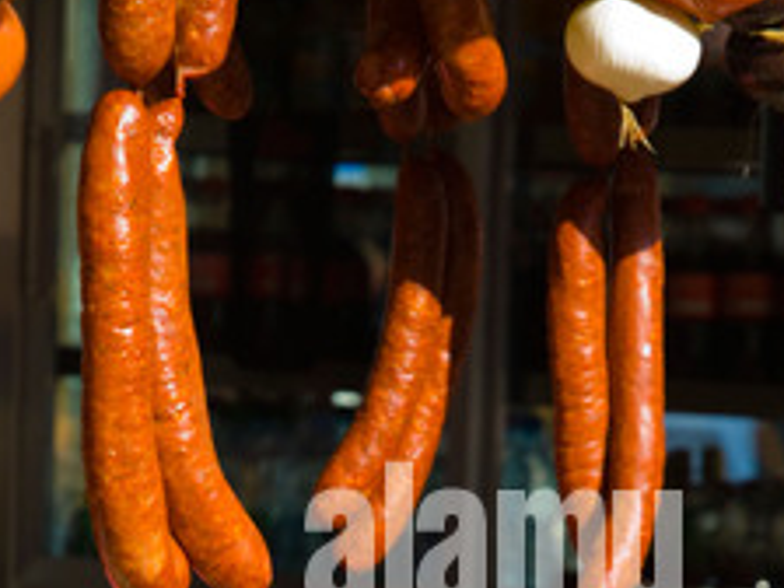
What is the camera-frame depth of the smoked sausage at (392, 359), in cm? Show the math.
Edges: (434, 159), (345, 491)
Real size across the line of sight ≈ 32.6 cm
Size in pixels = √((434 - 345)² + (491 - 159)²) = 344 px
Focal length ≈ 2480 px
Depth = focal length · real size / size in pixels = 2480 · 32.6 / 344 = 235.0 cm
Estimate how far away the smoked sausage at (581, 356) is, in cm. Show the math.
Edges: (577, 180), (579, 495)
Real size across the line of sight ≈ 30.9 cm
Size in pixels = √((579 - 577)² + (495 - 180)²) = 315 px
Depth = focal length · real size / size in pixels = 2480 · 30.9 / 315 = 243.3 cm
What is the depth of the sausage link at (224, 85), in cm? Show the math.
Edges: (245, 57), (202, 106)
Real size across the line of sight ≈ 6.0 cm
Size in pixels = √((245 - 202)² + (106 - 57)²) = 65 px
Depth = focal length · real size / size in pixels = 2480 · 6.0 / 65 = 228.9 cm
